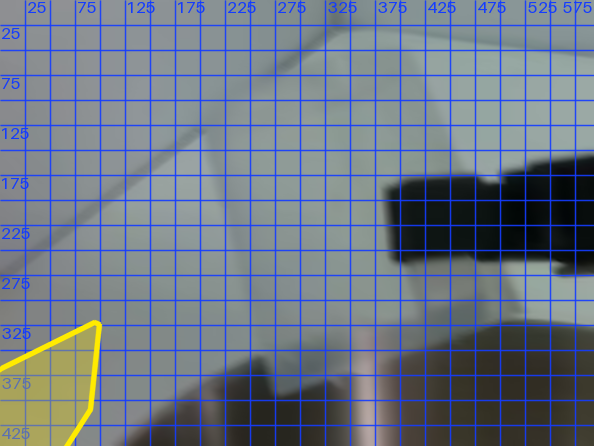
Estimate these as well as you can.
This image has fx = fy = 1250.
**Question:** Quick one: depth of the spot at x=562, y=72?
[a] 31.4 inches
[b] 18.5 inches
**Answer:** a

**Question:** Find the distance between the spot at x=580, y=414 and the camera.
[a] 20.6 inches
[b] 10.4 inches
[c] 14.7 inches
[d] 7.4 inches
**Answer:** c

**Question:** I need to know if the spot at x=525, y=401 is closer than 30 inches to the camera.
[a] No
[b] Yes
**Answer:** b

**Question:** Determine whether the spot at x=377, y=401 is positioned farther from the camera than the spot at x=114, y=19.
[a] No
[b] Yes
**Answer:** a

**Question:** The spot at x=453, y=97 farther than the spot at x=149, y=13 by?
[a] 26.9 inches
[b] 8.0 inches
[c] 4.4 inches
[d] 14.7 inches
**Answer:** c

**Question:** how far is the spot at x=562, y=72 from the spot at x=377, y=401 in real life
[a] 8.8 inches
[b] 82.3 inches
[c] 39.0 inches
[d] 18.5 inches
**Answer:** d

